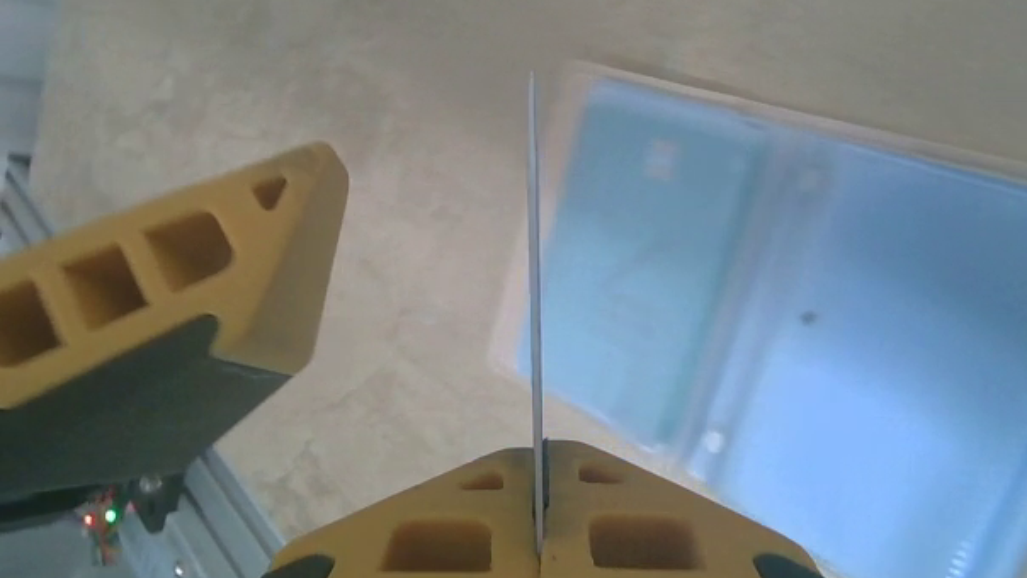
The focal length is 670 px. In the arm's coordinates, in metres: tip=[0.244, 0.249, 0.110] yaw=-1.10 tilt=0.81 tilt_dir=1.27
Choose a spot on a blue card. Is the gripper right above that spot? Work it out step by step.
Blue card: at (653, 257)
Where the gripper would land: (771, 387)
Error right in the picture ~ -0.032 m
Error up in the picture ~ 0.033 m
Picture right, in the arm's axes = (cos(yaw), sin(yaw)) = (cos(-1.10), sin(-1.10)) = (0.454, -0.891)
Picture up, in the arm's axes = (-sin(yaw), cos(yaw)) = (0.891, 0.454)
Move = error right * picture right + error up * picture up = -0.032 * (0.454, -0.891) + 0.033 * (0.891, 0.454) = (0.015, 0.043) m
Goal = tip + move = (0.244, 0.249) + (0.015, 0.043) = (0.259, 0.292) m
Length of the move = sqrt(0.015**2 + 0.043**2) = 0.046 m
Lined up (within 0.02 m)? 0.046 >= 0.02, so no
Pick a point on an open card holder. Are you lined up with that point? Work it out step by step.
Open card holder: at (851, 342)
Where the gripper would land: (771, 387)
Error right in the picture ~ 0.020 m
Error up in the picture ~ 0.012 m
Picture right, in the arm's axes = (cos(yaw), sin(yaw)) = (cos(-1.10), sin(-1.10)) = (0.454, -0.891)
Picture up, in the arm's axes = (-sin(yaw), cos(yaw)) = (0.891, 0.454)
Move = error right * picture right + error up * picture up = 0.020 * (0.454, -0.891) + 0.012 * (0.891, 0.454) = (0.020, -0.012) m
Goal = tip + move = (0.244, 0.249) + (0.020, -0.012) = (0.264, 0.237) m
Length of the move = sqrt(0.020**2 + (-0.012)**2) = 0.023 m
Lined up (within 0.02 m)? 0.023 >= 0.02, so no
